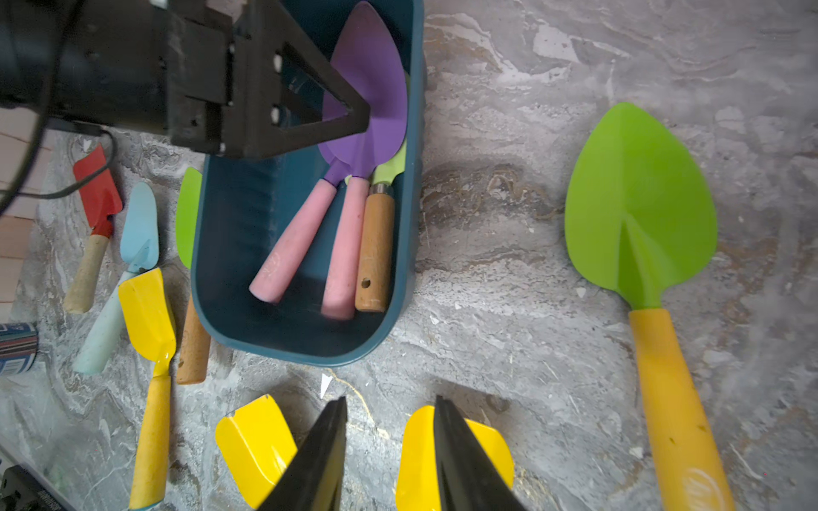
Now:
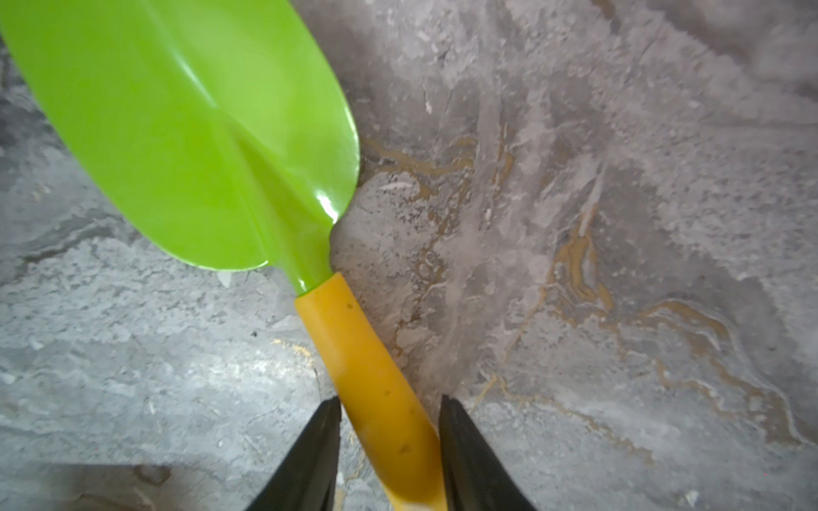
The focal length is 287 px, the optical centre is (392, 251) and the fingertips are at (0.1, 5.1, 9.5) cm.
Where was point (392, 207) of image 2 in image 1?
[708, 270]
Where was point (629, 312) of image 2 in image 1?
out of view
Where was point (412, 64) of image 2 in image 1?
[730, 196]
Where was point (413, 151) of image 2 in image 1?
[727, 241]
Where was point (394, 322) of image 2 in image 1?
[702, 344]
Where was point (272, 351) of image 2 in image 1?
[602, 342]
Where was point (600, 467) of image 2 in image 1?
out of view
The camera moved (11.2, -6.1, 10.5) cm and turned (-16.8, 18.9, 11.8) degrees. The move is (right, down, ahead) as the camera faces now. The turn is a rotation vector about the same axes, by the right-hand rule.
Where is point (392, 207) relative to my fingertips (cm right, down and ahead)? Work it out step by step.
In image 1: (708, 270)
Lens distortion: small
Without the rotation = (708, 270) rotated by (16.8, -18.9, -11.8) degrees = (550, 145)
Disparity in x = 550 - 392 = 158 px
Pixels from centre = 550 - 392 = 158 px
Depth = (focal length * move right - pixels from centre * move ahead) / disparity = (287 * 11.2 - 158 * 10.5) / 158 = (3214.4 - 1659) / 158 = 1555.4 / 158 = 9.8 cm
Right of the camera = (x - centre x) * depth / focal length = (392 - 392) * 9.8 / 287 = 0.0 cm
Down from the camera = (y - centre y) * depth / focal length = (207 - 251) * 9.8 / 287 = -1.5 cm
Offset = (right, down, depth) - fingertips = (0.0, -1.5, 9.8) - (0.1, 5.1, 9.5) = (-0.1, -6.6, 0.3) cm
Between the fingers? no
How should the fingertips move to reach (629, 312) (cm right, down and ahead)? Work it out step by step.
In image 1: out of view, so can't triangulate
Estimated depth ≈ 10.3 cm
Right of the camera = (x - centre x) * depth / focal length = (629 - 392) * 10.3 / 287 = 8.5 cm
Down from the camera = (y - centre y) * depth / focal length = (312 - 251) * 10.3 / 287 = 2.2 cm
Offset = (right, down, depth) - fingertips = (8.5, 2.2, 10.3) - (0.1, 5.1, 9.5) = (8.4, -2.9, 0.8) cm
Between the fingers? no
